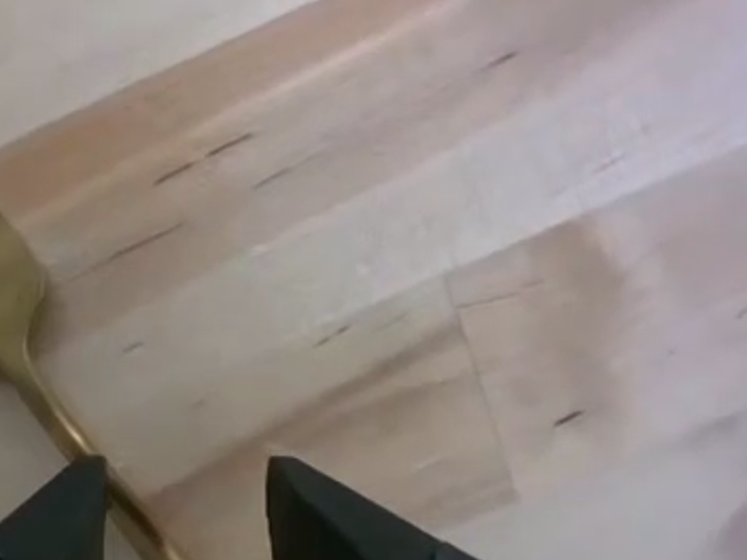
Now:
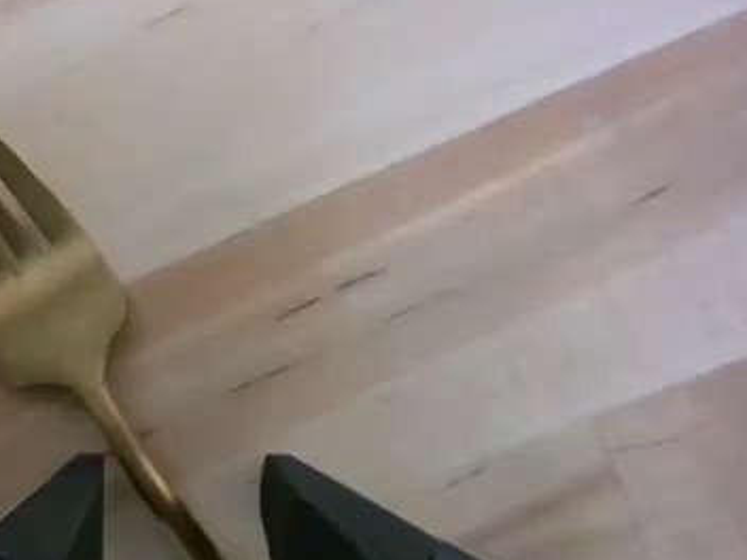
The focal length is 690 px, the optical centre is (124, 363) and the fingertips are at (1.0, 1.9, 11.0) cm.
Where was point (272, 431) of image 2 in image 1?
[152, 296]
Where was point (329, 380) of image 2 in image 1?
[208, 244]
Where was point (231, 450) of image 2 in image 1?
[108, 318]
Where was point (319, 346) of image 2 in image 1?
[197, 211]
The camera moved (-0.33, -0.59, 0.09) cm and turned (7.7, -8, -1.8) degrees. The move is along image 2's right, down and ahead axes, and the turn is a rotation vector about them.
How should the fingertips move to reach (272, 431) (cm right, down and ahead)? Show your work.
Match in image 1: (152, 296)
Lens distortion: small
Without the rotation = (152, 296) rotated by (-7.7, 8, 1.8) degrees = (250, 391)
Disparity in y = 391 - 431 = -40 px
Pixels from centre = 391 - 363 = 28 px
Depth = (focal length * move down - pixels from centre * move ahead) / disparity = (690 * (-0.59) - 28 * 0.09) / (-40) = (-407.1 - 2.52) / (-40) = -409.62 / (-40) = 10.2 cm
Right of the camera = (x - centre x) * depth / focal length = (272 - 124) * 10.2 / 690 = 2.2 cm
Down from the camera = (y - centre y) * depth / focal length = (431 - 363) * 10.2 / 690 = 1.0 cm
Offset = (right, down, depth) - fingertips = (2.2, 1.0, 10.2) - (1.0, 1.9, 11.0) = (1.2, -0.9, -0.8) cm
Is that point where the fingertips would close? maybe
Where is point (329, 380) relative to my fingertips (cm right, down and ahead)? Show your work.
Match in image 1: (208, 244)
Lens distortion: small
Without the rotation = (208, 244) rotated by (-7.7, 8, 1.8) degrees = (309, 340)
Disparity in y = 340 - 380 = -40 px
Pixels from centre = 340 - 363 = -23 px
Depth = (focal length * move down - pixels from centre * move ahead) / disparity = (690 * (-0.59) - (-23) * 0.09) / (-40) = (-407.1 - (-2.07)) / (-40) = -405.03 / (-40) = 10.1 cm
Right of the camera = (x - centre x) * depth / focal length = (329 - 124) * 10.1 / 690 = 3.0 cm
Down from the camera = (y - centre y) * depth / focal length = (380 - 363) * 10.1 / 690 = 0.2 cm
Offset = (right, down, depth) - fingertips = (3.0, 0.2, 10.1) - (1.0, 1.9, 11.0) = (2.0, -1.7, -0.9) cm
Is that point where the fingertips would close? no
